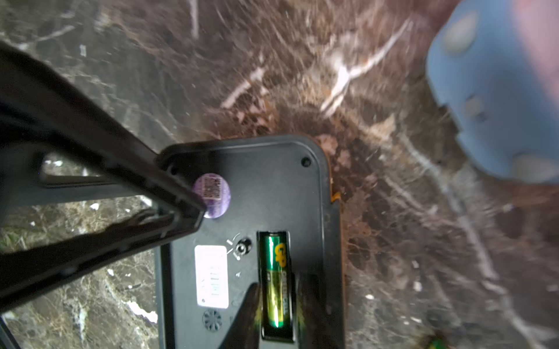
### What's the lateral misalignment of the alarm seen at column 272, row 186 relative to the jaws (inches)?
Something like 0.1 inches to the left.

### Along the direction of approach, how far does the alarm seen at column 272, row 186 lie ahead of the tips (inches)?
The alarm seen at column 272, row 186: 1.0 inches.

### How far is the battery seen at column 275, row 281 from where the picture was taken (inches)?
Looks like 4.0 inches.

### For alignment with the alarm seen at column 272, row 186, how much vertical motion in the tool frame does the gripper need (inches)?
A correction of 1.5 inches up.

